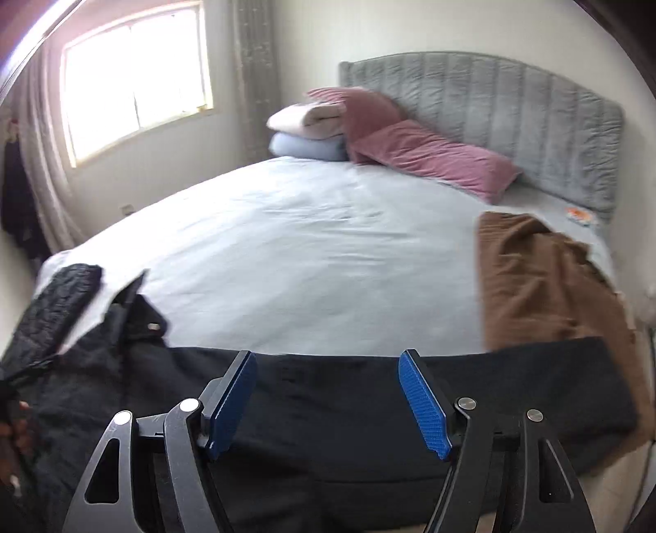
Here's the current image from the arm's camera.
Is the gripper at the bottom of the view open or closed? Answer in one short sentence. The gripper is open.
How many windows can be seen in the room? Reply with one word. One
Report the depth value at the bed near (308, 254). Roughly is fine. The z-distance from the camera to the bed near (308, 254) is 0.52 m.
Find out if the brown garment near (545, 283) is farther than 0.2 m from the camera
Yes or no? yes
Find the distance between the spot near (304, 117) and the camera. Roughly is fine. From the lens, the spot near (304, 117) is about 0.99 m away.
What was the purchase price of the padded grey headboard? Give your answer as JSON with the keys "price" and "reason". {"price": null, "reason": "The photo can't show what the headboard cost."}
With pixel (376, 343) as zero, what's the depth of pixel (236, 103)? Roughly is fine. Along the optical axis, pixel (236, 103) is offset behind pixel (376, 343) by 1.40 m.
